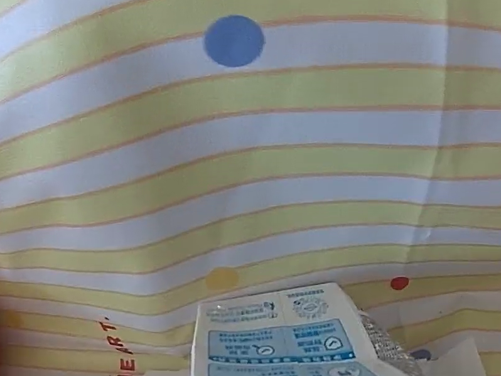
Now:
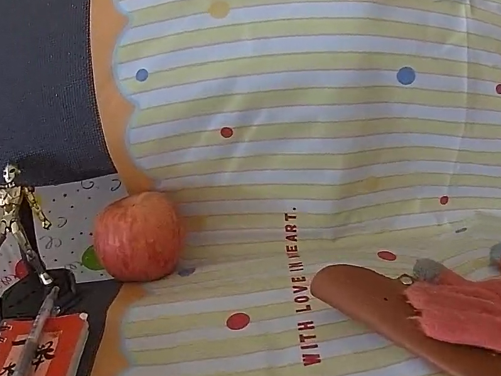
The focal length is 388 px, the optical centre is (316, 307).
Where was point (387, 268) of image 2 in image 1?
out of view
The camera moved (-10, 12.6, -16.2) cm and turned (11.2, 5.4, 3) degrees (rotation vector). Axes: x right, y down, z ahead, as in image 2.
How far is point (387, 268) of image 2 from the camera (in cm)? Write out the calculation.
Same point in image 1: out of view, so can't triangulate
Estimated depth ≈ 28.4 cm
